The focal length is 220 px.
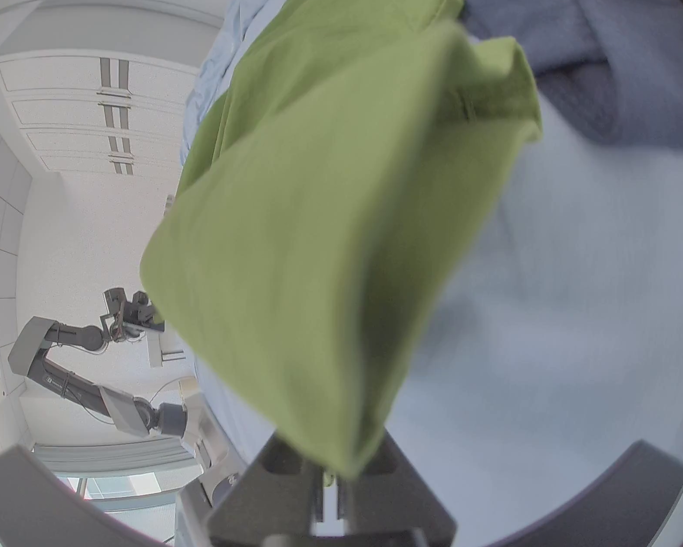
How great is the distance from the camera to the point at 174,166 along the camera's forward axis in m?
1.647

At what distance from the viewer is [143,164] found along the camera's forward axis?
1.484m

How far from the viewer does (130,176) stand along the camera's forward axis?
1567mm

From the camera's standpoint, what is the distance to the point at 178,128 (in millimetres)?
1217

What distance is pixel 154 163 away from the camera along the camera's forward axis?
152.4cm
